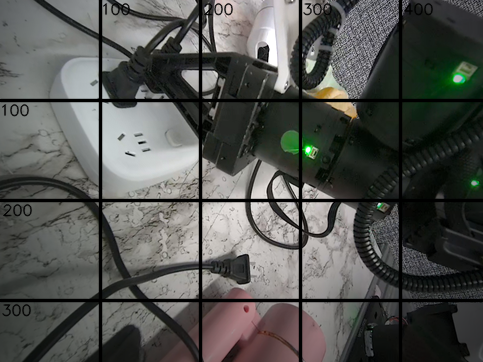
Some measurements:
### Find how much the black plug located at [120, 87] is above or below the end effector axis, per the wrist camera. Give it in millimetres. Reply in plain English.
In the tool frame, the up-or-down offset from the tool line to the black plug located at [120, 87] is 59 millimeters up.

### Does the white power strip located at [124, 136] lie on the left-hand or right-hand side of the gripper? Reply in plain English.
With the gripper as reference, the white power strip located at [124, 136] sits to the left.

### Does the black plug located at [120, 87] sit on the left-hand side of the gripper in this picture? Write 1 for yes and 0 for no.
1

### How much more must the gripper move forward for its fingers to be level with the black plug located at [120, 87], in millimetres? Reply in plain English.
To be level with the black plug located at [120, 87], the gripper must still advance 148 millimeters.

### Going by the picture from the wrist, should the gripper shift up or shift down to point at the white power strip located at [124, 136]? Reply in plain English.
For the jaws to point directly at the white power strip located at [124, 136], the camera frame direction is up.

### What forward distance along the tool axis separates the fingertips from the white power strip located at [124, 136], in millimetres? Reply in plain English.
For the fingertips to be even with the white power strip located at [124, 136], the arm must advance 131 millimeters.

